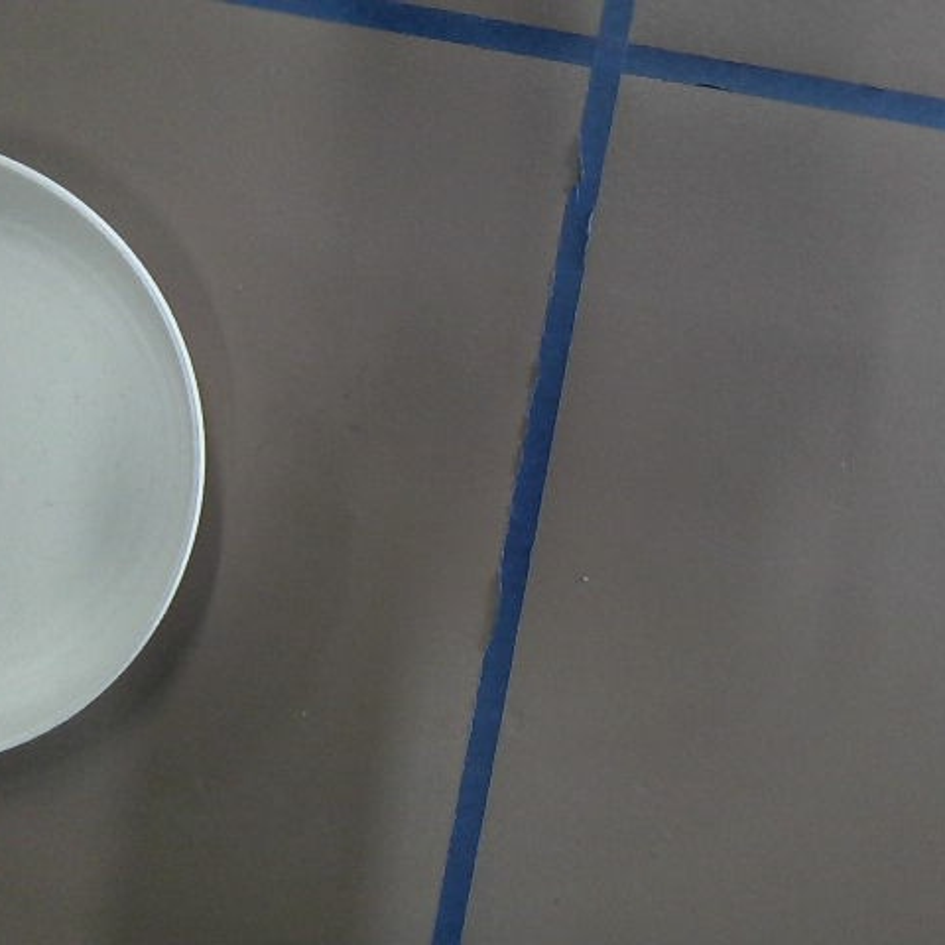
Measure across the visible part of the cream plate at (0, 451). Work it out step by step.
True size ~ 18.4 cm
Edges: (43, 176), (43, 733)
Size in pixels = 733 - 176 = 557 px
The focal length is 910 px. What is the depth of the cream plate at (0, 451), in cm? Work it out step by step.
Depth = focal length * true size / size in pixels = 910 * 18.4 / 557 = 30.1 cm
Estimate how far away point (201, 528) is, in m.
0.322
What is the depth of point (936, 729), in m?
0.320
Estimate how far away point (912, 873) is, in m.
0.323
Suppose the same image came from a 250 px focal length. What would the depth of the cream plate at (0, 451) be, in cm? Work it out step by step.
Depth = focal length * true size / size in pixels = 250 * 18.4 / 557 = 8.3 cm
